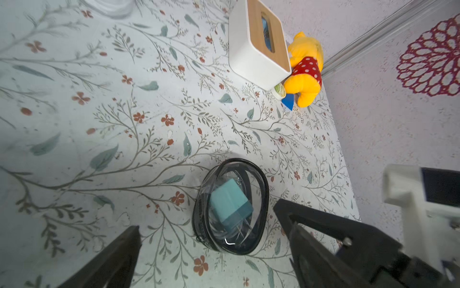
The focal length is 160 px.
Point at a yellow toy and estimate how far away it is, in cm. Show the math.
Pixel: (304, 81)
Opposite edges: (300, 107), (308, 37)
Size in pixels = sqrt((308 - 300)^2 + (107 - 37)^2) = 70 px
True size: about 18.5 cm
Distance = focal length * true size / size in pixels = 160 * 18.5 / 70 = 42.3 cm
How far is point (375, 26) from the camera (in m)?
0.531
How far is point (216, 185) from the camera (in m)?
0.196
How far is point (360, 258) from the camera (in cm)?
11.0
